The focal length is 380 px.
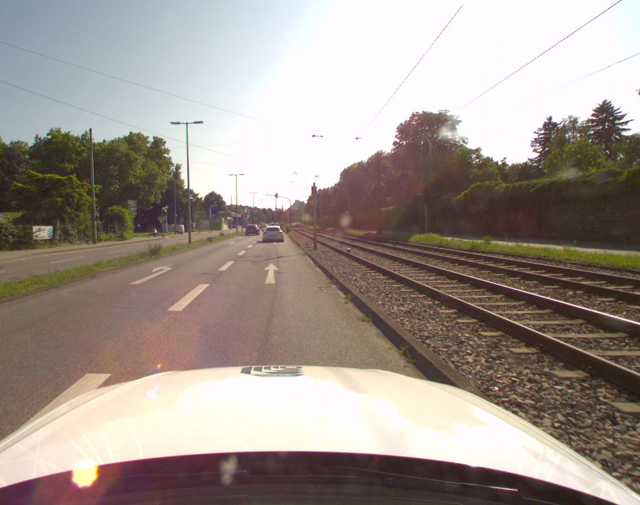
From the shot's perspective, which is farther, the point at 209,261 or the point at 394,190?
the point at 394,190

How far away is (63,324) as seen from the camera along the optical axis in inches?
220

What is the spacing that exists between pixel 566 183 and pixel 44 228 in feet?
111

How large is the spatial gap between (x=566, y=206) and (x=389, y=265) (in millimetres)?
13056

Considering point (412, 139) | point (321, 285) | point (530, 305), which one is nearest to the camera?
point (530, 305)

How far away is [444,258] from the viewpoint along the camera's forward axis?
1481cm

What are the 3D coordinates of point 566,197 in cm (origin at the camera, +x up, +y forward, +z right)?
(281, 2060, 1197)

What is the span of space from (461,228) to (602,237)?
510 inches

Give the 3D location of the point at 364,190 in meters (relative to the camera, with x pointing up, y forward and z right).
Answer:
(11.20, 69.87, 7.53)

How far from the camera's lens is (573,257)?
43.1 ft

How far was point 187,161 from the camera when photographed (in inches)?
986

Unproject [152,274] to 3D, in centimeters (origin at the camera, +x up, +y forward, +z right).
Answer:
(-67, 1131, -533)

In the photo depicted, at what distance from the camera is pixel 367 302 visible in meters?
6.90

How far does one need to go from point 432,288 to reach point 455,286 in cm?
67

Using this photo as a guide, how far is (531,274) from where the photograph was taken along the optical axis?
393 inches

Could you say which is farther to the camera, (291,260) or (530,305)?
(291,260)

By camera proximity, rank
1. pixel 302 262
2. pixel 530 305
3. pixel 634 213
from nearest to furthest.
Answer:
pixel 530 305 → pixel 302 262 → pixel 634 213

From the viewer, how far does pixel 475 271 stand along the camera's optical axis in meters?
11.4

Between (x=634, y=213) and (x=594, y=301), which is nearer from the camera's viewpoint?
(x=594, y=301)

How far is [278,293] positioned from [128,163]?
72.8 metres

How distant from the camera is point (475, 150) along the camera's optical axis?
1508 inches

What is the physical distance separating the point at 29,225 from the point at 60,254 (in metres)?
7.61

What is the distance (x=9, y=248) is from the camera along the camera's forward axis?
23.6 meters
